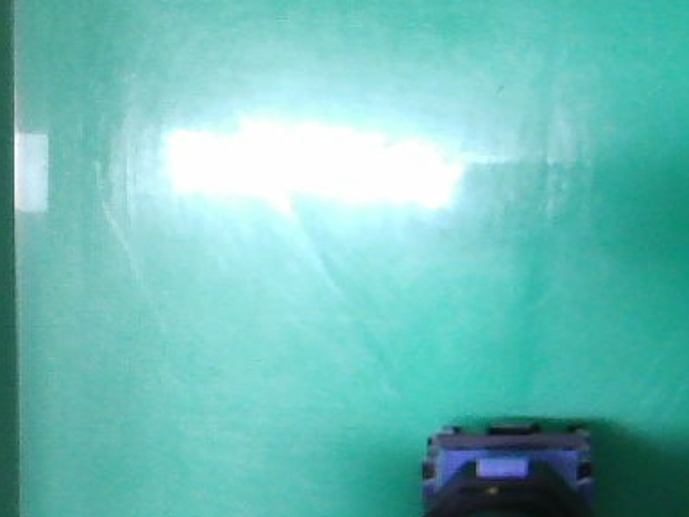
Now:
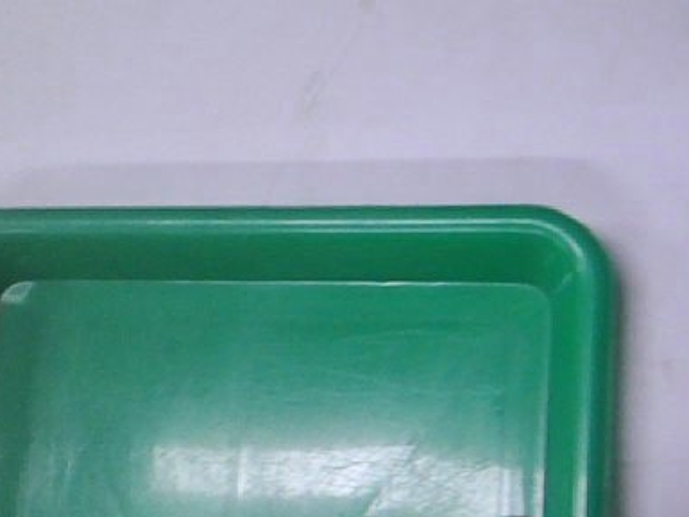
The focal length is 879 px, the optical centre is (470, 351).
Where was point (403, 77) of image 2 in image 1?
out of view
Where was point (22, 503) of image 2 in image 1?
[125, 226]
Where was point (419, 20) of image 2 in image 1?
out of view
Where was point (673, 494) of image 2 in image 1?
out of view
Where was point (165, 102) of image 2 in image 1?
out of view
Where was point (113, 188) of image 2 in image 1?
out of view
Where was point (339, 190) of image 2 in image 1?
out of view
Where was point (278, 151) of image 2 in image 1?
out of view
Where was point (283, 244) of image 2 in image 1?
out of view
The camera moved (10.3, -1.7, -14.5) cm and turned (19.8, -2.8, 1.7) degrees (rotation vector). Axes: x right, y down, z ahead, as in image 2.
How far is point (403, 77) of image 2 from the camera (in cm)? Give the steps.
In image 1: out of view, so can't triangulate
Estimated depth ≈ 33.2 cm
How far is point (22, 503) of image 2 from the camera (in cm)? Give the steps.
In image 1: (125, 226)
Lens distortion: small
With the camera's turn undone = (125, 226) rotated by (-19.8, 2.8, -1.7) degrees = (171, 542)
Disparity in x = 171 - 22 = 149 px
Pixels from centre = 171 - 470 = -299 px
Depth = (focal length · move right - pixels from centre · move ahead) / disparity = (879 · 10.3 - (-299) · (-14.5)) / 149 = (9053.7 - 4335.5) / 149 = 4718.2 / 149 = 31.7 cm
